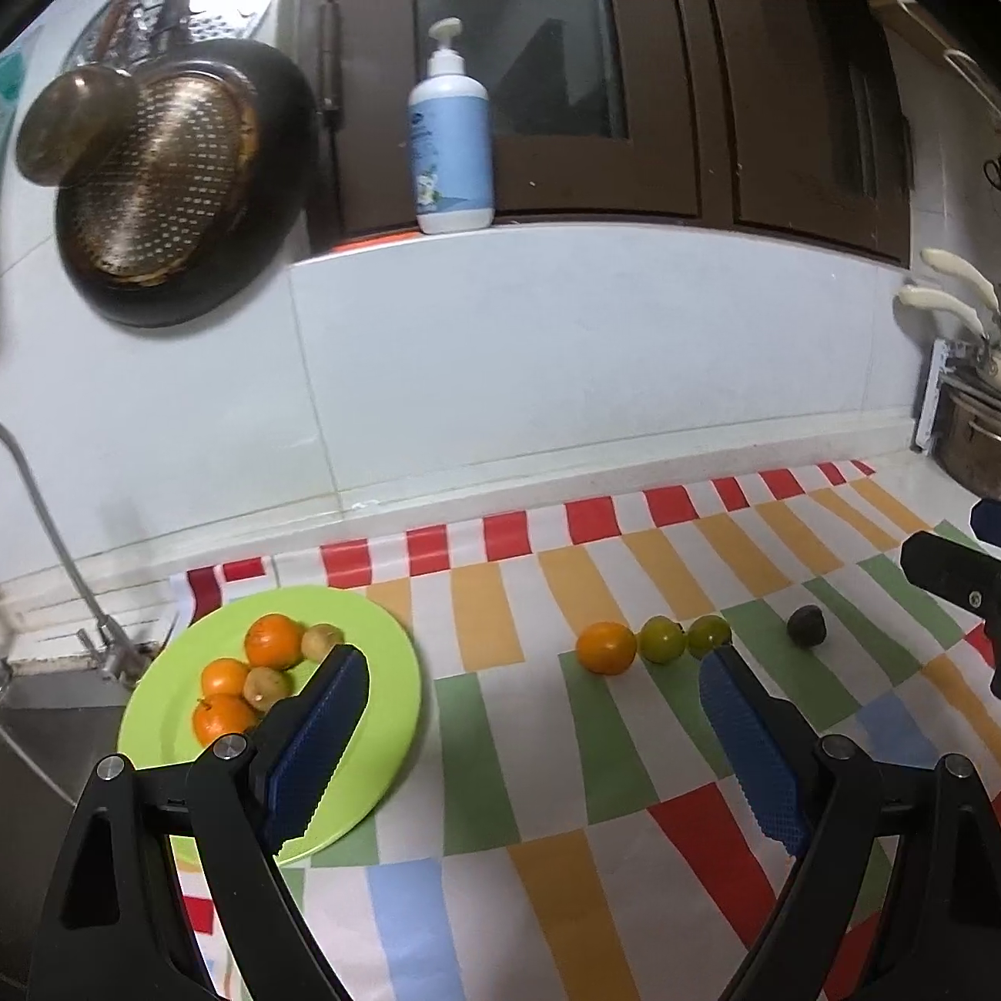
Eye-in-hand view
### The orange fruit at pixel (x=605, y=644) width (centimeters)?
Maybe 3.6 cm.

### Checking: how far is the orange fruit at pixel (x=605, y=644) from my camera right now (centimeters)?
The depth is 26.4 cm.

